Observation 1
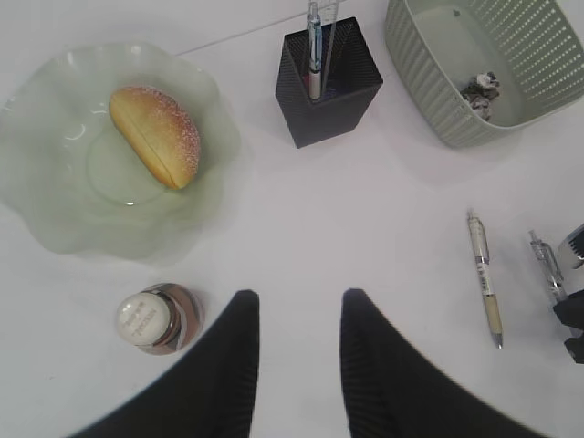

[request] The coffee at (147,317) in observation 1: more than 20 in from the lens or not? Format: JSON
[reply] {"answer": false}
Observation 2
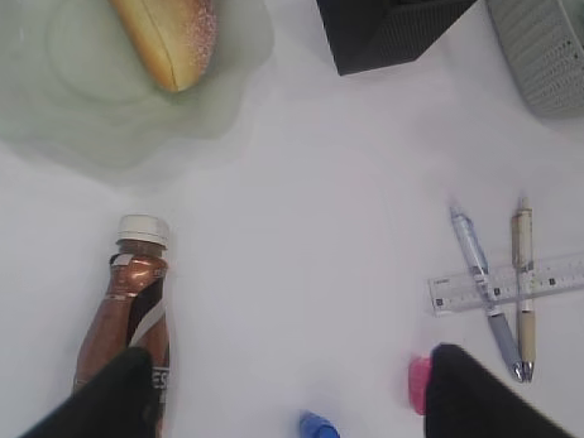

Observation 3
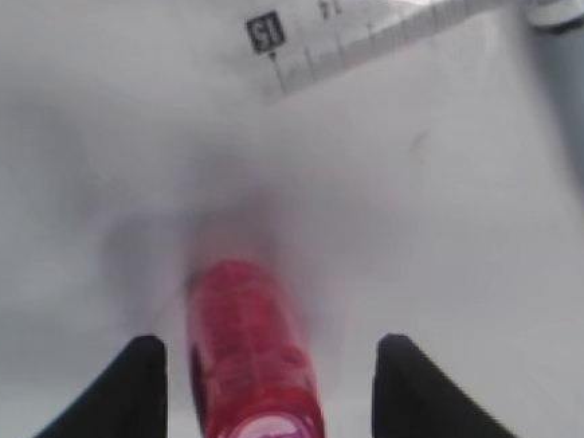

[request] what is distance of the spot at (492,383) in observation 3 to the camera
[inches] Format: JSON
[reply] {"answer_in": 6.0}
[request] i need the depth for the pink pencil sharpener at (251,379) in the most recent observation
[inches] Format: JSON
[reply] {"answer_in": 3.9}
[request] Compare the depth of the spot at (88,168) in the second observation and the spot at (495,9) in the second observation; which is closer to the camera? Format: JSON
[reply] {"answer": "spot at (88,168) in the second observation"}
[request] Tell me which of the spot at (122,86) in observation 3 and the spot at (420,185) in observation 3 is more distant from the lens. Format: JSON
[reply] {"answer": "spot at (420,185) in observation 3"}
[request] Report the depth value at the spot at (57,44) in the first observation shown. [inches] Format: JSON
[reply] {"answer_in": 19.5}
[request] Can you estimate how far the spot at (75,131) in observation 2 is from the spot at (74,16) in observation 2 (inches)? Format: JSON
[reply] {"answer_in": 3.4}
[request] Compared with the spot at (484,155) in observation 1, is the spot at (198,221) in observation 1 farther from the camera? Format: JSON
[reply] {"answer": false}
